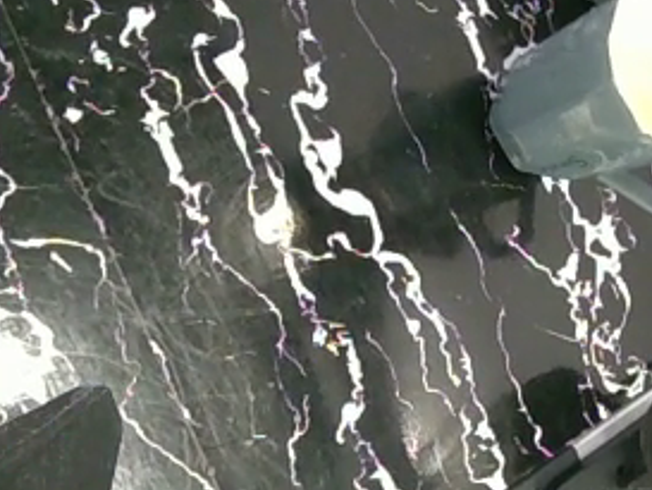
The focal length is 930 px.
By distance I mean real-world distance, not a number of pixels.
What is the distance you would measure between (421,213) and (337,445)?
0.13m

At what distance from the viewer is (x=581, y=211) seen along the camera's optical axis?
0.54 metres

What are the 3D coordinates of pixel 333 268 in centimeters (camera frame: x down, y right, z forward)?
(1.2, 0.4, 46.3)

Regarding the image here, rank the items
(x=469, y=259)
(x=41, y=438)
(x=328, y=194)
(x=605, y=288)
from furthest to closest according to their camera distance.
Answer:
(x=605, y=288) → (x=469, y=259) → (x=328, y=194) → (x=41, y=438)

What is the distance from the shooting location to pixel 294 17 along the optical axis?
18.63 inches

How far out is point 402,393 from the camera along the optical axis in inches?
18.53

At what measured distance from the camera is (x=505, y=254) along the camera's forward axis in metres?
0.51

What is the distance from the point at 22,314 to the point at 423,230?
0.20m

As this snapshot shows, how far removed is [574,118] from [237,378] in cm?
20.5

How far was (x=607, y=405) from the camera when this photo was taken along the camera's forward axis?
1.737ft

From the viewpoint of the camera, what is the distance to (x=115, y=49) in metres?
0.43

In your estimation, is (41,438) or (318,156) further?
(318,156)

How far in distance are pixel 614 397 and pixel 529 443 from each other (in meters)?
0.07

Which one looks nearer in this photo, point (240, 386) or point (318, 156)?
point (240, 386)

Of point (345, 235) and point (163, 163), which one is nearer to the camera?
point (163, 163)

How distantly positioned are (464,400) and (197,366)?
0.15m

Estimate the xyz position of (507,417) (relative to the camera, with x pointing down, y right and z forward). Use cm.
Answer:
(9.4, 9.9, 49.7)

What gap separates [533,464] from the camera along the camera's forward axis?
0.50 m

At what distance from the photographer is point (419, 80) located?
501mm

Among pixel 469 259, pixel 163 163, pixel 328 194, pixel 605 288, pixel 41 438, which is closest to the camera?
pixel 41 438

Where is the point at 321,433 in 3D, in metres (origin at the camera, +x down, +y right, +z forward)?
(0.092, -0.002, 0.448)

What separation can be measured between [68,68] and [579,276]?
29.9 cm

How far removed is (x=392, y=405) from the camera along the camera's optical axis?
0.47 metres
